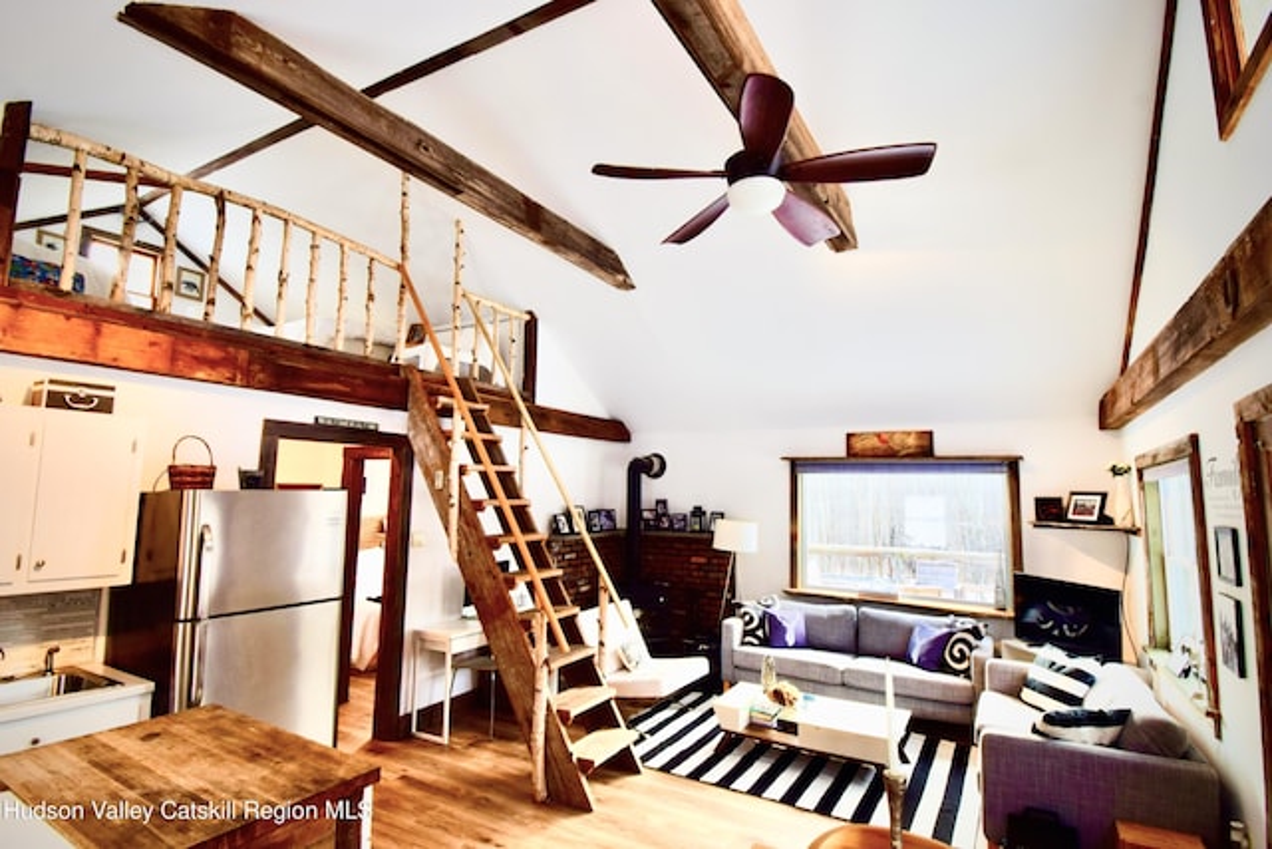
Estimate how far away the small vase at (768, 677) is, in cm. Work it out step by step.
Endpoints: (768, 655), (768, 695)
True span: about 28.1 cm
Span in the image = 695 - 655 = 40 px
Focal length: about 620 px
Distance from the camera = focal length * true span / span in the image = 620 * 28.1 / 40 = 435.6 cm
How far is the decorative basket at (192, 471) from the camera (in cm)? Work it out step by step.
Endpoints: (191, 434), (191, 490)
True span: about 27.5 cm
Span in the image = 490 - 434 = 56 px
Distance from the camera = focal length * true span / span in the image = 620 * 27.5 / 56 = 304.5 cm
